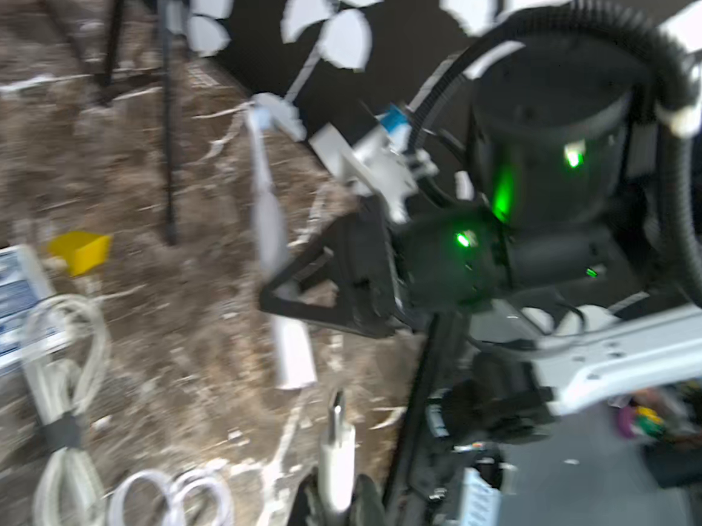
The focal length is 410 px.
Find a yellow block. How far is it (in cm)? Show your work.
Location: (84, 248)
Edges: (63, 259), (106, 235)
Span in the image = √((106 - 63)² + (259 - 235)²) = 49 px
True span ≈ 4.3 cm
Distance from the camera = focal length × true span / span in the image = 410 × 4.3 / 49 = 36.0 cm
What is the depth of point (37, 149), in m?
0.422
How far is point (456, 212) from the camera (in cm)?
22.8
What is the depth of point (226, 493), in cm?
34.6
